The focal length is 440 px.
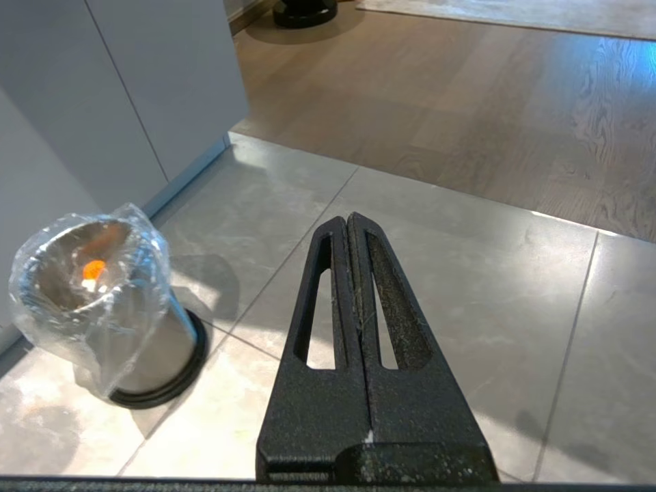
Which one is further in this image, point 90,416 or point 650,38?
point 650,38

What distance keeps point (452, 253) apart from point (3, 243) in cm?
89.6

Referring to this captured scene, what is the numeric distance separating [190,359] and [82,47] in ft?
2.032

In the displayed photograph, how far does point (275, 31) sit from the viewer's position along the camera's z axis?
181.8 cm

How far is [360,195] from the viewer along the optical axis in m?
1.126

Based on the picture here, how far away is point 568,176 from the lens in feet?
3.622

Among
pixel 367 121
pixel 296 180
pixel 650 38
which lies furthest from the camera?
pixel 650 38

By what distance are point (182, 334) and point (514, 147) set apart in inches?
38.17

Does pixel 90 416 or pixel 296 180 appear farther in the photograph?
pixel 296 180

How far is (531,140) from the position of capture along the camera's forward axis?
3.971ft

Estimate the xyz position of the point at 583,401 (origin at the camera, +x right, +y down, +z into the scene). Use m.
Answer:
(0.428, 0.261, 0.741)

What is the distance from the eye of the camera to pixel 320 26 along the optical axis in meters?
1.796

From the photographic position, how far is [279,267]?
99.5 cm

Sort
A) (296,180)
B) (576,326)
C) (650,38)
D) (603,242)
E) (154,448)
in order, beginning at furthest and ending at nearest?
(650,38) → (296,180) → (603,242) → (576,326) → (154,448)

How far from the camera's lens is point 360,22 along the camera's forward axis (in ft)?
5.883

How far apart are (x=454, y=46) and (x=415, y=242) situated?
3.108 ft

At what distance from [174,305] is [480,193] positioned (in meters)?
0.764

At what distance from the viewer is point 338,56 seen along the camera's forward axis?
5.333 ft

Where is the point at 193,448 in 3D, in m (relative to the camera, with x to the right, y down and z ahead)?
(-0.235, 0.354, 0.750)

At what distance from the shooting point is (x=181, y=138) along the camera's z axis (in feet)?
3.472

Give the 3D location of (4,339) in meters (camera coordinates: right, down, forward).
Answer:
(-0.664, 0.191, 0.864)

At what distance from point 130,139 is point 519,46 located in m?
1.342

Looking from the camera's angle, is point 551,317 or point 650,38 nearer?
point 551,317
